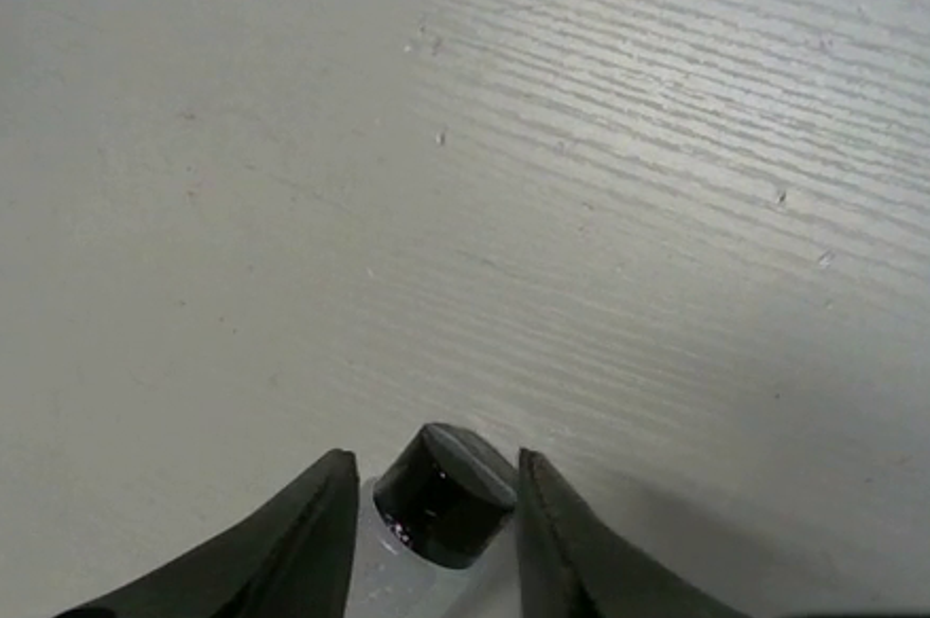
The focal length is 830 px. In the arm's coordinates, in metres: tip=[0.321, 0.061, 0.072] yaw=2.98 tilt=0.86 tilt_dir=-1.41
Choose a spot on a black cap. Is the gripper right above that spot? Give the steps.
Black cap: pixel (443, 498)
Spot straight below the gripper: (531, 427)
Gap right in the picture ~ -0.009 m
Gap up in the picture ~ -0.012 m
Picture right, in the arm's axes = (cos(yaw), sin(yaw)) = (cos(2.98), sin(2.98)) = (-0.987, 0.161)
Picture up, in the arm's axes = (-sin(yaw), cos(yaw)) = (-0.161, -0.987)
Move = gap right * picture right + gap up * picture up = -0.009 * (-0.987, 0.161) + (-0.012) * (-0.161, -0.987) = (0.011, 0.010) m
New position = tip + move = (0.321, 0.061) + (0.011, 0.010) = (0.332, 0.071) m
Length of the move = sqrt(0.011**2 + 0.010**2) = 0.015 m
Lined up (within 0.02 m)? 0.015 < 0.02, so yes
